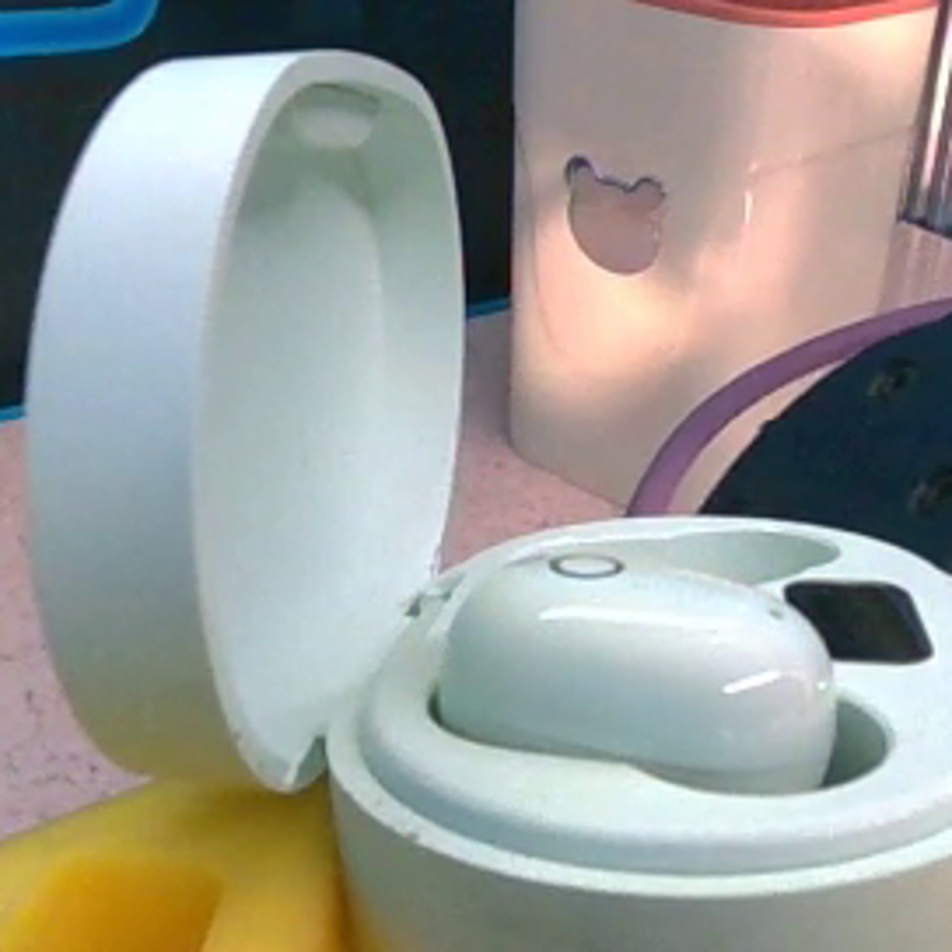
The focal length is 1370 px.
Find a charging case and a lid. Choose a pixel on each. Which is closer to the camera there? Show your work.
Charging case: at (712, 904), depth ≈ 5.6 cm
Lid: at (239, 418), depth ≈ 7.8 cm
Comparison: 5.6 < 7.8
Answer: charging case
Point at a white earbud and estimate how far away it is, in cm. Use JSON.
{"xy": [624, 677], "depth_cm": 6.5}
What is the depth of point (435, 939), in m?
0.061
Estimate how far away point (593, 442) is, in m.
0.537
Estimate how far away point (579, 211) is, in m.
0.506
